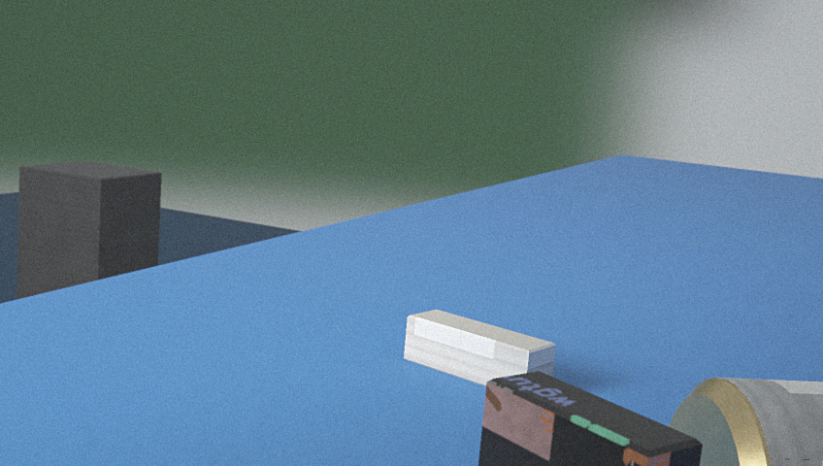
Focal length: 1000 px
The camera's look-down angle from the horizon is 10 deg.
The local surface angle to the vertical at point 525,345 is 88 deg.
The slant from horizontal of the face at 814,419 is 28 deg.
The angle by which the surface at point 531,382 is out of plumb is 90 deg.
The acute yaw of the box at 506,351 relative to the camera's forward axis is 51 deg.
